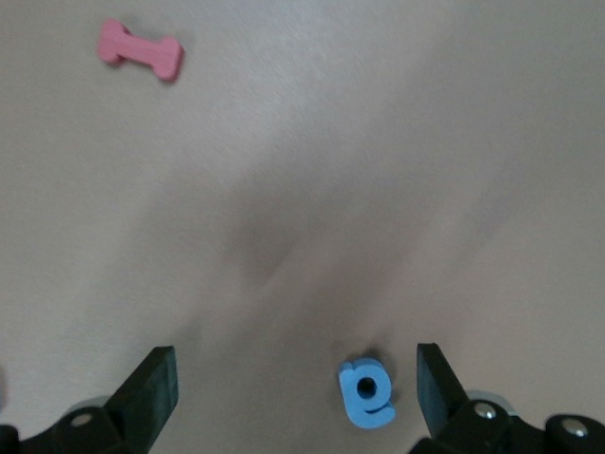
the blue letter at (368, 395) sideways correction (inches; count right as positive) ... +1.2
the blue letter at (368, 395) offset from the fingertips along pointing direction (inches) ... 1.0
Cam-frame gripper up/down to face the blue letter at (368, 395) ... down
